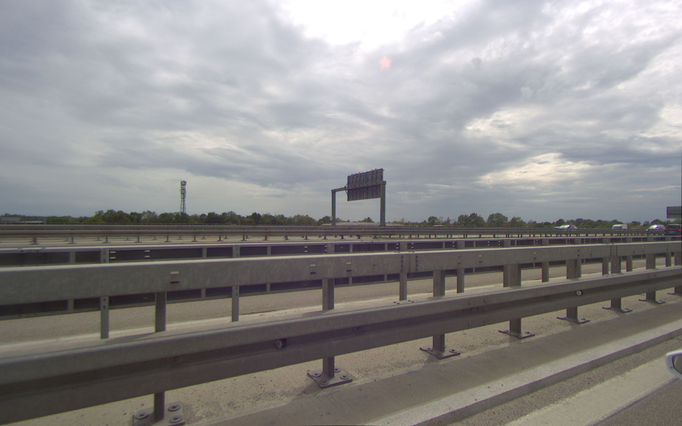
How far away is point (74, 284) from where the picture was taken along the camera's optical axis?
7.42 m

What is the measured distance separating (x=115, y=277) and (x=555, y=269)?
40.3 ft

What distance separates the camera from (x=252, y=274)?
29.5 feet

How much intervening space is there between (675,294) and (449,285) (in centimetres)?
415

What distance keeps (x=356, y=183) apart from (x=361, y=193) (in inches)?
66.0

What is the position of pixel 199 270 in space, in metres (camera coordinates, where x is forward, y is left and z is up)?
(9.44, 3.90, -1.42)

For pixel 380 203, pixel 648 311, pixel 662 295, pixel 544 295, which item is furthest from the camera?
pixel 380 203

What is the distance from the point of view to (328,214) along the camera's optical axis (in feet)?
203

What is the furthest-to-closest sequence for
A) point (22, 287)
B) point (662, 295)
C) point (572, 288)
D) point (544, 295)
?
point (22, 287) > point (662, 295) > point (572, 288) > point (544, 295)

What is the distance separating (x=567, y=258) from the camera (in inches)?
197

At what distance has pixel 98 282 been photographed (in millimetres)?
7649

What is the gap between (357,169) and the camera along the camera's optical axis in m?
55.9

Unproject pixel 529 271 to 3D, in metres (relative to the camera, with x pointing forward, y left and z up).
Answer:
(10.20, -5.43, -1.58)

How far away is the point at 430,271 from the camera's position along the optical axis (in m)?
3.71

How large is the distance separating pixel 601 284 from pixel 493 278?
437 cm

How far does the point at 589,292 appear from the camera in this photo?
4.55m

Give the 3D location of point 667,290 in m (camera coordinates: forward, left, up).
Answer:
(7.02, -6.50, -1.44)

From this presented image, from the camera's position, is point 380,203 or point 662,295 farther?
point 380,203

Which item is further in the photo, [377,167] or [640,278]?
[377,167]

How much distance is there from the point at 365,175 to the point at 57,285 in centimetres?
4838

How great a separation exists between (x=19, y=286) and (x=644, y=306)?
11600 mm

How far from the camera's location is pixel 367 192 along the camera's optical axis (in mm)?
53680

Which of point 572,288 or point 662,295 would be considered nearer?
point 572,288
